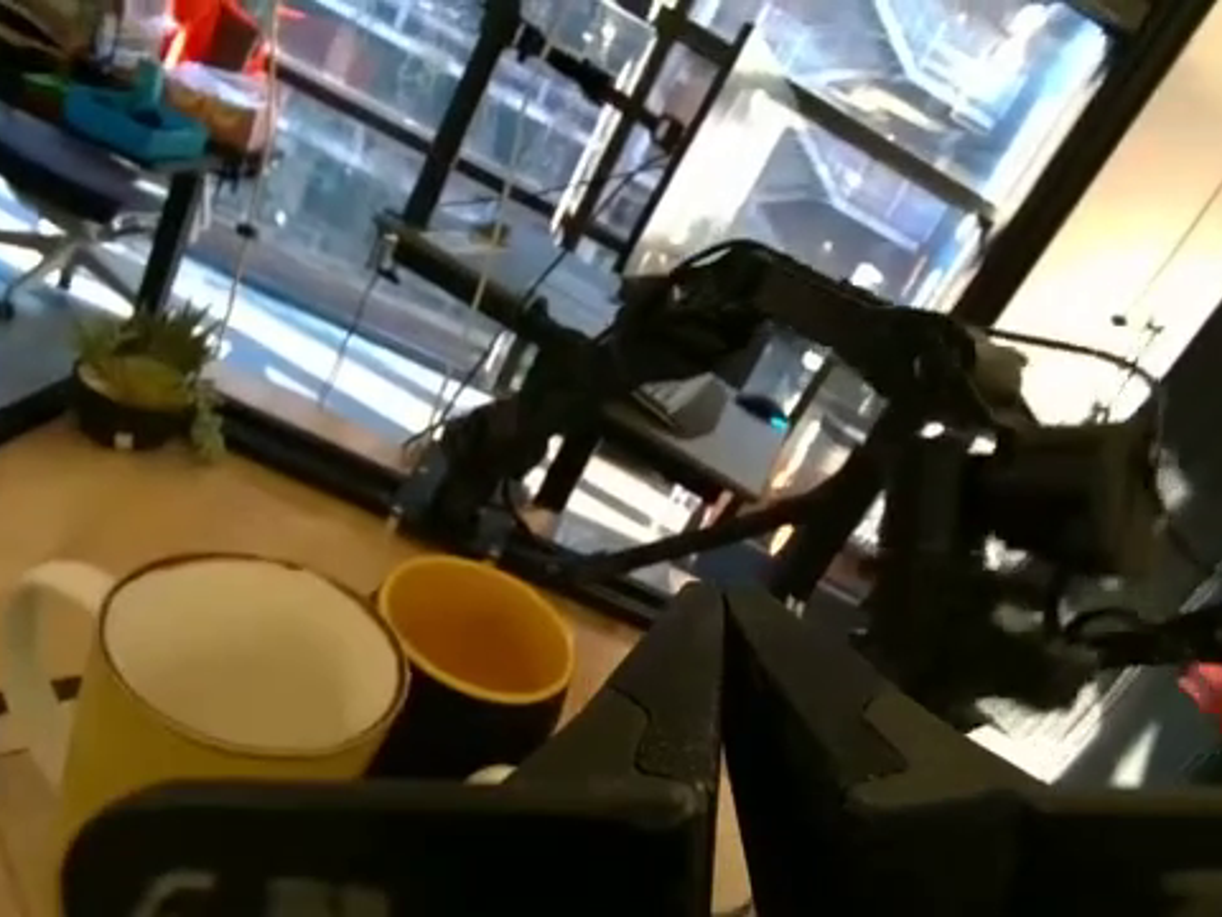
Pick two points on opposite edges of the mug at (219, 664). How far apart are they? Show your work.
Actual size ≈ 12.4 cm
Edges: (14, 722), (377, 620)
Size in pixels = √((377 − 14)² + (722 − 620)²) = 377 px
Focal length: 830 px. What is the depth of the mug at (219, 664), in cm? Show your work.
Distance = focal length × actual size / size in pixels = 830 × 12.4 / 377 = 27.3 cm
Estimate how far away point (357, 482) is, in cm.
85.8
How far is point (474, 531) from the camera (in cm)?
86.9
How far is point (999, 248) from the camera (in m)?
0.741
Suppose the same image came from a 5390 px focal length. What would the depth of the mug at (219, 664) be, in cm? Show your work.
Distance = focal length × actual size / size in pixels = 5390 × 12.4 / 377 = 177.3 cm
